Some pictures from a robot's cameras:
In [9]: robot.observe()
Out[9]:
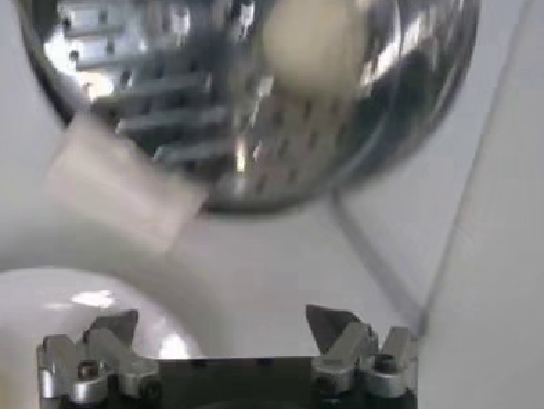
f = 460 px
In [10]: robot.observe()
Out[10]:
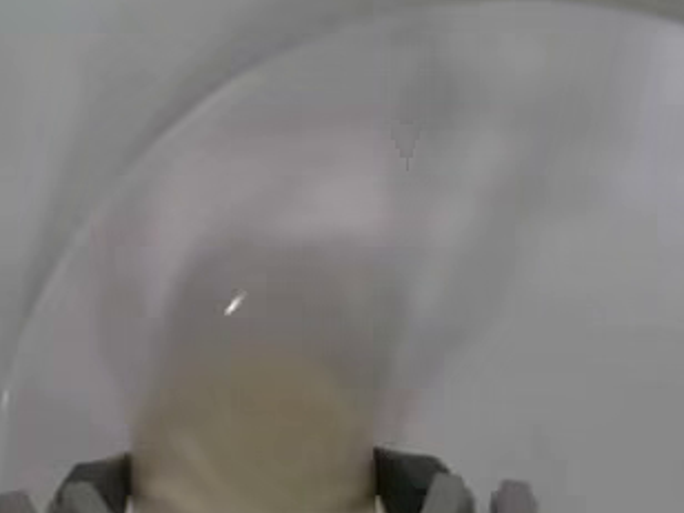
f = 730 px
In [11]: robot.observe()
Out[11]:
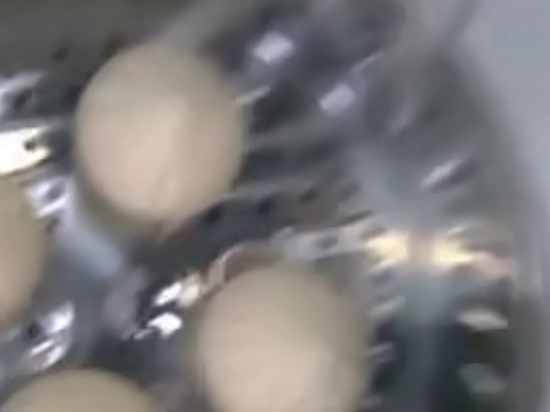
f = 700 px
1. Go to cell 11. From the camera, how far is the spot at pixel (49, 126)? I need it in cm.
I'd estimate 31.8 cm.
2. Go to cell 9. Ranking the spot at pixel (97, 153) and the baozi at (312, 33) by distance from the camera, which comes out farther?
The baozi at (312, 33) sits farther back.
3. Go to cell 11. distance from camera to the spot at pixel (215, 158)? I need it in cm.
That's 29.3 cm.
